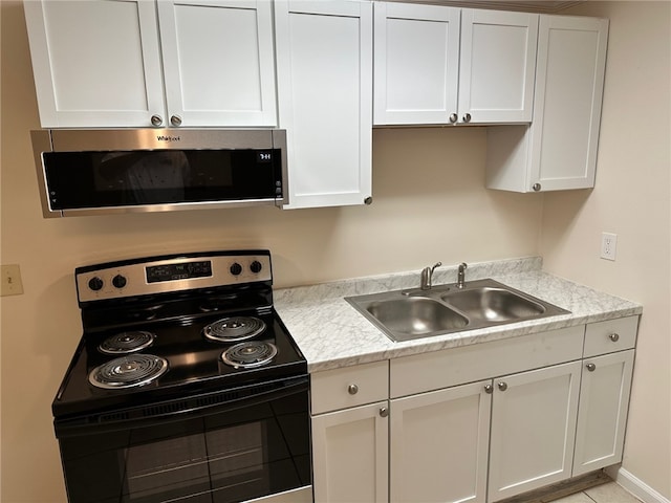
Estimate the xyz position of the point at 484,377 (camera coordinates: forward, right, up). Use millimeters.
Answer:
(1841, 590, -499)

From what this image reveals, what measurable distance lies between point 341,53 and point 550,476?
2.00 meters

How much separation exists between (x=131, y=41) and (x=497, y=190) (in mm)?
1791

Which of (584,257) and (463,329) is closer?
(463,329)

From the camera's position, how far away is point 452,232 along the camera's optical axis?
2389 mm

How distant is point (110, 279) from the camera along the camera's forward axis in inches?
71.6

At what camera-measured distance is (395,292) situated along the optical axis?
2.29m

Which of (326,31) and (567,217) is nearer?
(326,31)

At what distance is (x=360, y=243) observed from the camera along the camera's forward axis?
223 centimetres

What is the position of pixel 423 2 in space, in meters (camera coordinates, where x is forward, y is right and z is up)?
(2.04, 0.38, 1.09)

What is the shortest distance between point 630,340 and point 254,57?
77.1 inches

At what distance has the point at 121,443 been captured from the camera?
1.41 meters

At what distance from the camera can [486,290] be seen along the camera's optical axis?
2336 millimetres

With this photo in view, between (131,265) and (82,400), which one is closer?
(82,400)

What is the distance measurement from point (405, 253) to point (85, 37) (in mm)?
1574

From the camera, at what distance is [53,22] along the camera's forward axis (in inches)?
54.9

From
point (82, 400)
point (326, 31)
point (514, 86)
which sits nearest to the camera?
point (82, 400)

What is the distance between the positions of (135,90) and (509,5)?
1.68 metres

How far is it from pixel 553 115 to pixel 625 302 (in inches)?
35.0

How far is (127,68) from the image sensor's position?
1483 millimetres

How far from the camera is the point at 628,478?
7.15ft

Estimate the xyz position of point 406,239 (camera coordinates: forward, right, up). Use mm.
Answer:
(2307, 350, 60)

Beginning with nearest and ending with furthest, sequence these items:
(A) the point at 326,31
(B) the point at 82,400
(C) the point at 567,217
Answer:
1. (B) the point at 82,400
2. (A) the point at 326,31
3. (C) the point at 567,217
